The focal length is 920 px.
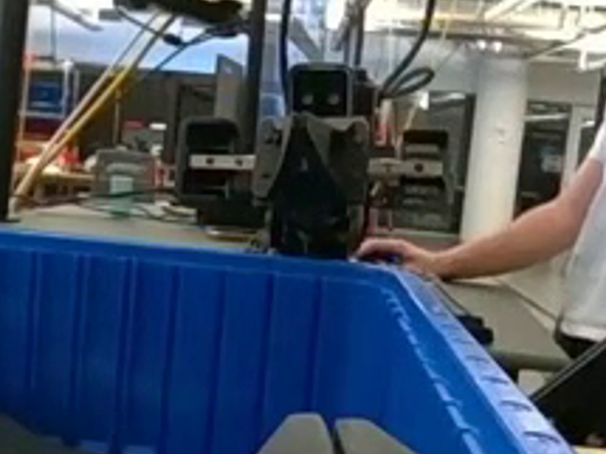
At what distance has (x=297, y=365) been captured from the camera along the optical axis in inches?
22.78

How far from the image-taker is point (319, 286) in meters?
0.576

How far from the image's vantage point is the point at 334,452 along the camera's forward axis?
93 mm

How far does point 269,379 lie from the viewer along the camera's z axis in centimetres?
58.0
